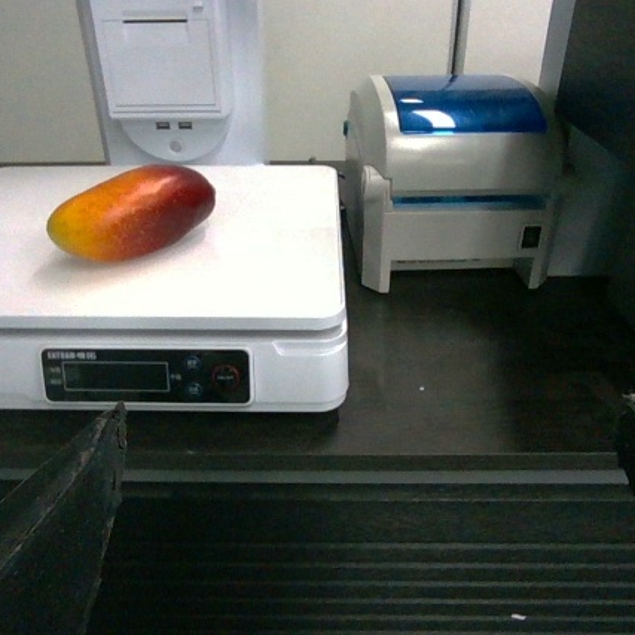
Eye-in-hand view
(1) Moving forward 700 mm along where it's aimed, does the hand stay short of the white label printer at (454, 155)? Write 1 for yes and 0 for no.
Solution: 0
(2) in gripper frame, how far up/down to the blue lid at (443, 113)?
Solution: 54 mm down
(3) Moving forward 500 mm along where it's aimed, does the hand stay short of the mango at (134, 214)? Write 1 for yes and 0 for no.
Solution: 0
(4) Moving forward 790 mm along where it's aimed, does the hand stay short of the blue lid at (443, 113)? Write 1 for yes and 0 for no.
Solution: 0
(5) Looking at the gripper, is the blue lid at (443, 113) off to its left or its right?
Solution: right
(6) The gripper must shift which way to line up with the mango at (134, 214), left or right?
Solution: left
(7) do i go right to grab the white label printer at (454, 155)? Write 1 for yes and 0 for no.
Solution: 1
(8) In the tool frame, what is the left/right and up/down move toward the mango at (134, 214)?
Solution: 131 mm to the left; 88 mm down
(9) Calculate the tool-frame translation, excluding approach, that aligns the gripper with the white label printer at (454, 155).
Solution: 103 mm to the right; 83 mm down
